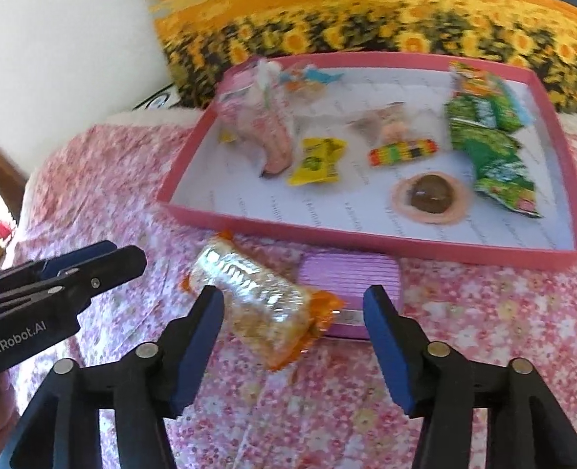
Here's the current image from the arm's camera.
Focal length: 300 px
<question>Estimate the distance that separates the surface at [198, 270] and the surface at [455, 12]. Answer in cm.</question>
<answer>Around 28.1 cm, point to point.</answer>
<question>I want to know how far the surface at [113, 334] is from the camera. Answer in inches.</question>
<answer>Looks like 7.7 in.</answer>
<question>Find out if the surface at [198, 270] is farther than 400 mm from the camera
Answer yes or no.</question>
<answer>no</answer>
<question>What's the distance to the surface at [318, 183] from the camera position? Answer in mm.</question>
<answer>I'd say 204 mm.</answer>
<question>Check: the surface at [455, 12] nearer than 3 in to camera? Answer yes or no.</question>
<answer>no</answer>
